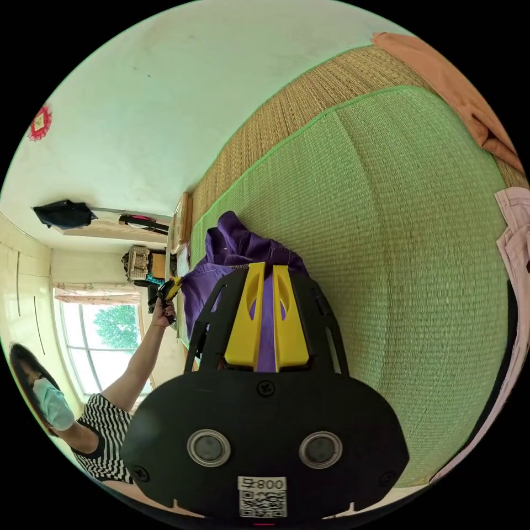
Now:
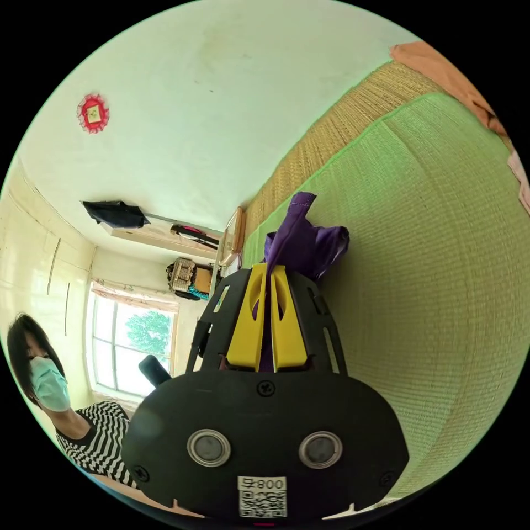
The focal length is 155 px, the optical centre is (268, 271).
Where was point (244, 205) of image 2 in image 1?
[190, 190]
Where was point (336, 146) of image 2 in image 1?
[278, 135]
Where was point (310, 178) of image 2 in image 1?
[248, 169]
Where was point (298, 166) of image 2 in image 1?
[239, 153]
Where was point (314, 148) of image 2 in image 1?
[256, 133]
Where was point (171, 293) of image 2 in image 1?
[130, 285]
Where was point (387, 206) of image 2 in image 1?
[319, 218]
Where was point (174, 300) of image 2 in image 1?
[134, 290]
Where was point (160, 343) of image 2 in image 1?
[131, 335]
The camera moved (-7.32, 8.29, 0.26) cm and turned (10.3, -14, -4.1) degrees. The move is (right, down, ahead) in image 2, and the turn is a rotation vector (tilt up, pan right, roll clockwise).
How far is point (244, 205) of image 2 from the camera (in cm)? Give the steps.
Same point in image 1: (190, 190)
Lens distortion: too large to triangulate
Depth ~ 106.5 cm
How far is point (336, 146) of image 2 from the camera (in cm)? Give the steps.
Same point in image 1: (278, 135)
Lens distortion: too large to triangulate
Depth ~ 34.6 cm
